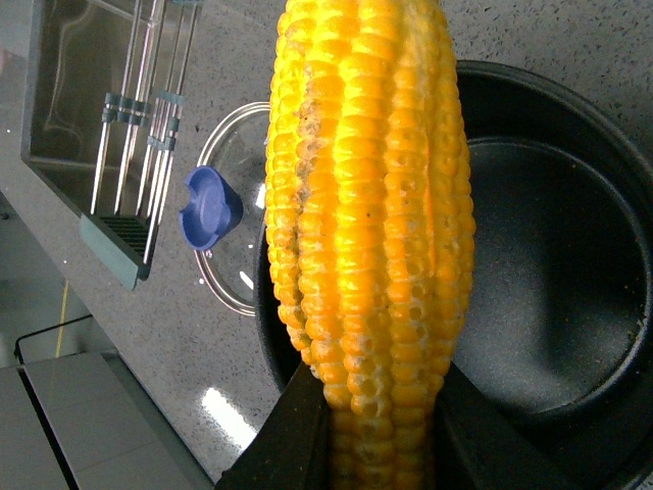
In this image, is point column 308, row 243 over 4.4 centimetres away from the camera? Reply YES or NO. -> YES
What's the depth of point column 427, row 175 in this frame? Use cm. Leave out the unit. -> 7.3
Along the viewing direction, how far away is point column 338, row 285? Use cm. Leave out the unit. -> 7.2
How far does point column 185, row 249 lie from the point of view of this shot? Use cm. Leave out the unit. -> 41.3
What is the distance between the camera and point column 413, row 240? Use cm. Leave out the unit. -> 7.2
Estimate how far point column 427, row 175 lies from point column 338, row 285 in the physical scene. Use cm. Leave out the unit. -> 2.6
Depth to point column 232, row 27, please. Use cm. Leave out the unit. -> 35.1
What's the depth to point column 569, row 170? Use cm. Leave out the unit. -> 18.7
